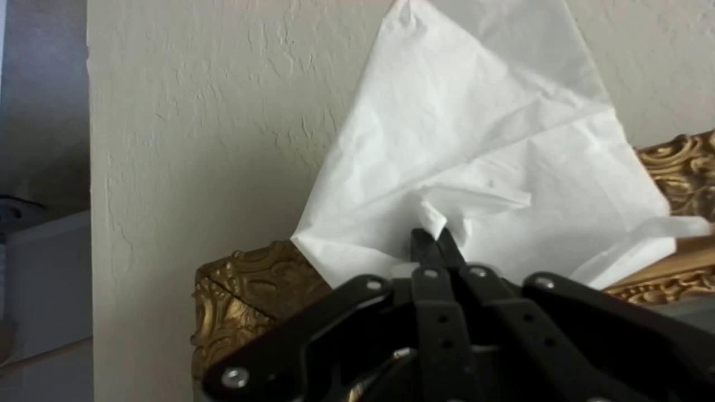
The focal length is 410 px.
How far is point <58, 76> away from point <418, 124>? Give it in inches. 67.2 inches
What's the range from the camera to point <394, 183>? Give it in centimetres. 17.2 centimetres
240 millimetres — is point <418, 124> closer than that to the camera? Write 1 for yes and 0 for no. 1
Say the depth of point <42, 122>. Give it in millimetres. 1633 millimetres
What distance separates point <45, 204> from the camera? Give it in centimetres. 203.5 centimetres
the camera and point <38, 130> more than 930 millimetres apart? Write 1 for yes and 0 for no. 1
